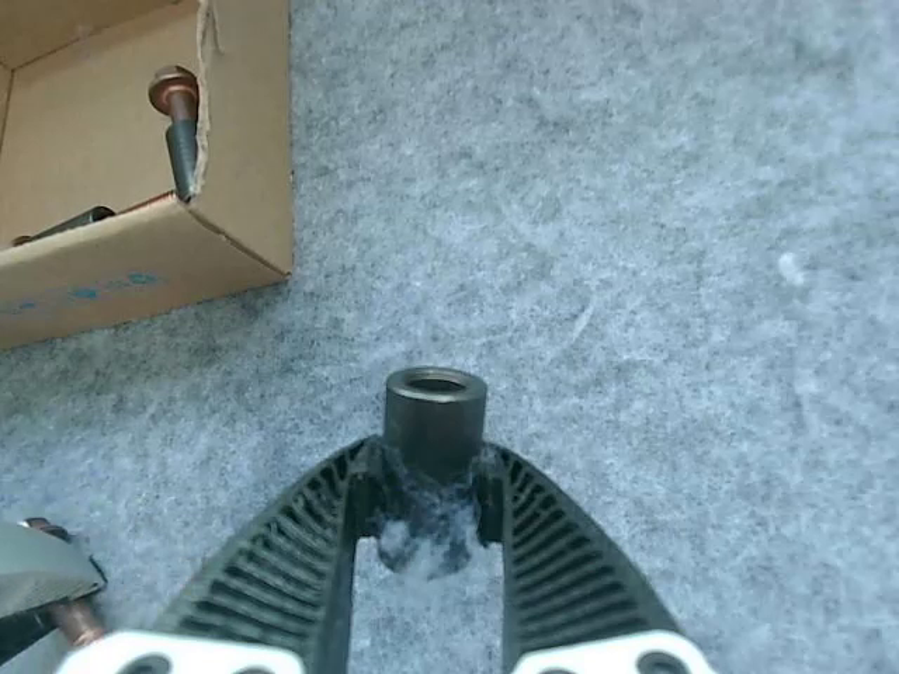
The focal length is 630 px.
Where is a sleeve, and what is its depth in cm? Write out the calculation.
Pixel: (437, 413)
Edges: (429, 475), (438, 367)
Span in pixels = sqrt((438 - 429)^2 + (475 - 367)^2) = 108 px
Physical span ≈ 2.0 cm
Distance from the camera = focal length * physical span / span in pixels = 630 * 2.0 / 108 = 11.7 cm
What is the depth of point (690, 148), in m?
0.177
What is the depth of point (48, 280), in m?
0.193
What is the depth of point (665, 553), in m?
0.151
